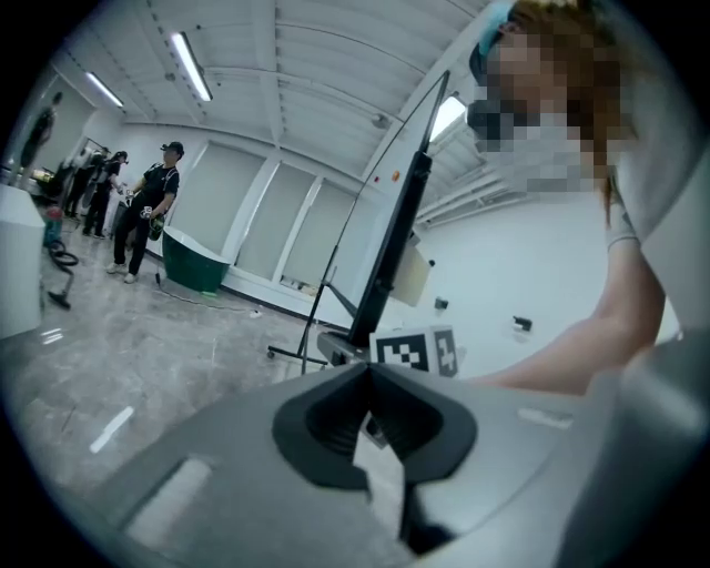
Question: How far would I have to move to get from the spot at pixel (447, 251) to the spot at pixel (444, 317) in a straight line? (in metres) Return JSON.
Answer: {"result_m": 1.03}

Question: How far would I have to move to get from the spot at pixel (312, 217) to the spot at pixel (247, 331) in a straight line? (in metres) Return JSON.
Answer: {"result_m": 2.02}

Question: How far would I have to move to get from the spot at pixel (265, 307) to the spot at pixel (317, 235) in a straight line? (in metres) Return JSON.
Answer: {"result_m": 1.45}

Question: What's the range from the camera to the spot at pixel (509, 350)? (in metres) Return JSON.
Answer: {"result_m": 1.13}

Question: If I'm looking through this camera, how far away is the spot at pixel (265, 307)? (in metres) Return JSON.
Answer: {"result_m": 2.40}

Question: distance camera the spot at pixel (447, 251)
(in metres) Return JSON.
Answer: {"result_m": 2.35}

